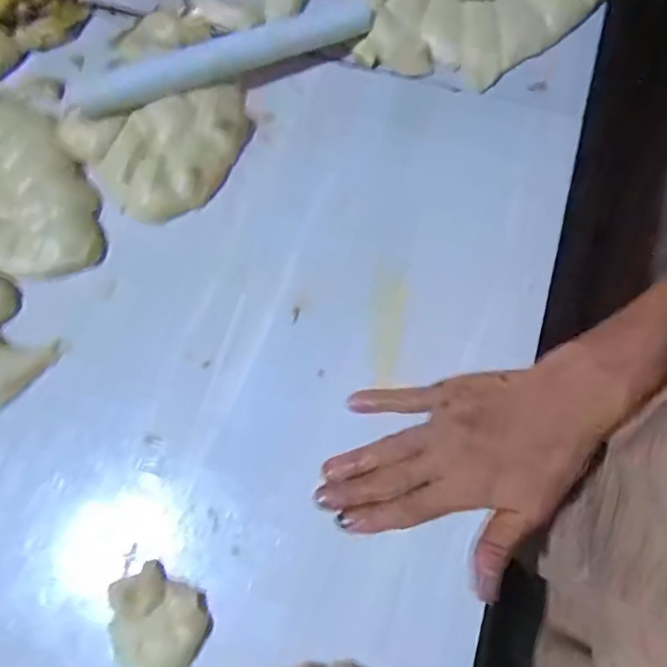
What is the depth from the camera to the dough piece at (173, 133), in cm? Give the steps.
Edge pixels: (67, 149), (210, 24)
True size across the line of sight ~ 14.6 cm
Size in the image = sqrt((210 - 67)**2 + (149 - 24)**2) = 190 px
Focal length ~ 550 px
Depth = focal length * true size / size in the image = 550 * 14.6 / 190 = 42.3 cm
